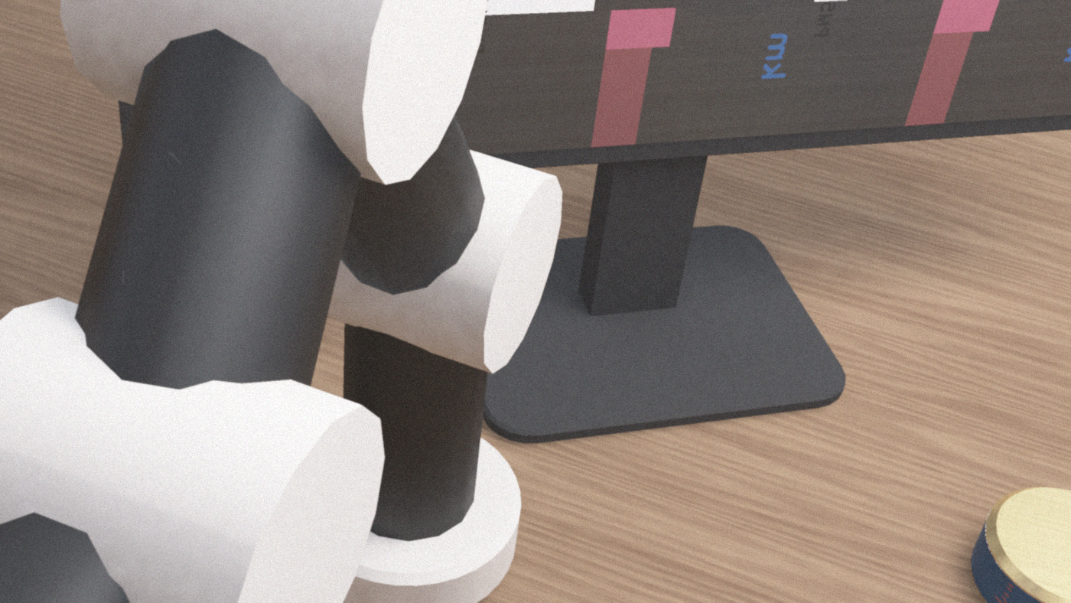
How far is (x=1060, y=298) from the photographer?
92.9 cm

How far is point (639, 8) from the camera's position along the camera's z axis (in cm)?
70.9

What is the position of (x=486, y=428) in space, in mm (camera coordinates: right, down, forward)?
(-27, 70, 781)

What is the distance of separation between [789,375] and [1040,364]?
16.9cm

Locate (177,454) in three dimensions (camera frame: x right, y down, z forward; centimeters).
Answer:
(-8.5, 3.7, 33.8)

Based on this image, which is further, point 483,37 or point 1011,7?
point 1011,7

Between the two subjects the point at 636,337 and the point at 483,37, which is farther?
the point at 636,337

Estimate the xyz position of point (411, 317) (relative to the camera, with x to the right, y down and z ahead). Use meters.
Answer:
(-0.050, 0.006, 0.566)

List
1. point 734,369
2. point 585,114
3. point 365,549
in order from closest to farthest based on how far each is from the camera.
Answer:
point 365,549 < point 585,114 < point 734,369

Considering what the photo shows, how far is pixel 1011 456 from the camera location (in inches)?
31.75

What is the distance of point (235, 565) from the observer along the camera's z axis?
32.7 cm

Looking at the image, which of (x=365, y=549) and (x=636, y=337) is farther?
(x=636, y=337)

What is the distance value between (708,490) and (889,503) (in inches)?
3.90

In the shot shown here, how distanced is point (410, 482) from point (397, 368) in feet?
0.22

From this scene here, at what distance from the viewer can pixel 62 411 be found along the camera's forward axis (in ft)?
1.13

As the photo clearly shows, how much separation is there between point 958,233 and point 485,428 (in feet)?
1.28

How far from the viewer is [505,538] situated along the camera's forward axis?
67.8 centimetres

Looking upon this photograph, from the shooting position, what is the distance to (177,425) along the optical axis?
0.34m

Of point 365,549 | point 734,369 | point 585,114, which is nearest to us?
point 365,549

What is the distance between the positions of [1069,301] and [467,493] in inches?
18.40

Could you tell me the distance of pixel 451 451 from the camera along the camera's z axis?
639mm

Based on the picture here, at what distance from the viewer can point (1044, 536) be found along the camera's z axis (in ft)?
2.33

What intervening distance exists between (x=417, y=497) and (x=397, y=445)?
0.03 meters
